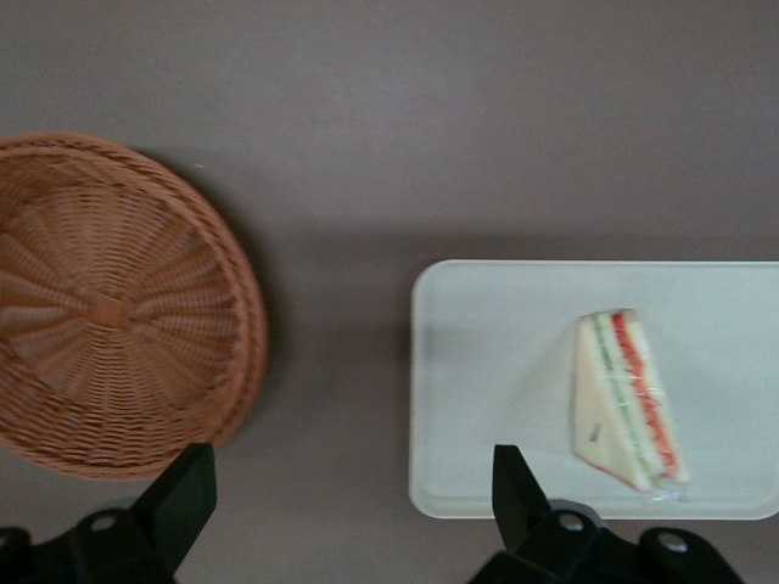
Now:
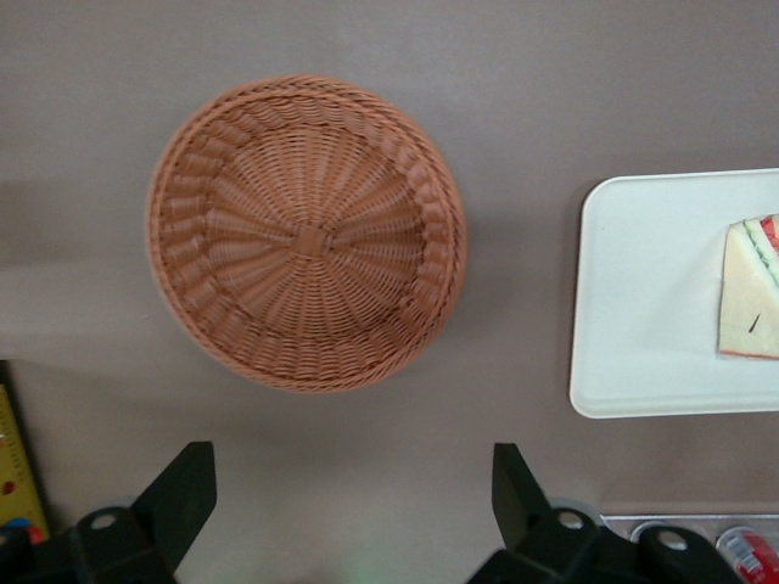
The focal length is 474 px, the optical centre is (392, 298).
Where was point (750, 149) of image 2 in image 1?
[597, 237]
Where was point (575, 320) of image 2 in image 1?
[415, 410]
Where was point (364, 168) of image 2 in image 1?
[164, 236]
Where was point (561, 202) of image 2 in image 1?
[393, 282]
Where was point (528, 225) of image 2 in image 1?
[358, 305]
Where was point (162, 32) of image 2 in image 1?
out of view
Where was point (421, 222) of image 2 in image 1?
[233, 296]
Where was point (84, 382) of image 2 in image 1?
out of view
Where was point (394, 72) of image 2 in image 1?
[202, 132]
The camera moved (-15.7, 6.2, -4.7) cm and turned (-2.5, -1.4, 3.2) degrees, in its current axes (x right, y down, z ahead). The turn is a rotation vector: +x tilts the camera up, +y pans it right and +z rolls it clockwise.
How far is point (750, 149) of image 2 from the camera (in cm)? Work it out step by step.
In image 1: (597, 237)
Lens distortion: small
Corrected for the turn = (597, 237) rotated by (2.5, 1.4, -3.2) degrees = (608, 203)
Disparity in x = 608 - 750 = -142 px
Pixels from centre = 608 - 392 = 216 px
Depth = (focal length · move right - pixels from centre · move ahead) / disparity = (474 · (-15.7) - 216 · (-4.7)) / (-142) = (-7441.8 - (-1015.2)) / (-142) = -6426.6 / (-142) = 45.3 cm
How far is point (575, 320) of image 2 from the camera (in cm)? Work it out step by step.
In image 1: (415, 410)
Lens distortion: small
Corrected for the turn = (415, 410) rotated by (2.5, 1.4, -3.2) degrees = (432, 387)
Disparity in x = 432 - 575 = -143 px
Pixels from centre = 432 - 392 = 40 px
Depth = (focal length · move right - pixels from centre · move ahead) / disparity = (474 · (-15.7) - 40 · (-4.7)) / (-143) = (-7441.8 - (-188)) / (-143) = -7253.8 / (-143) = 50.7 cm
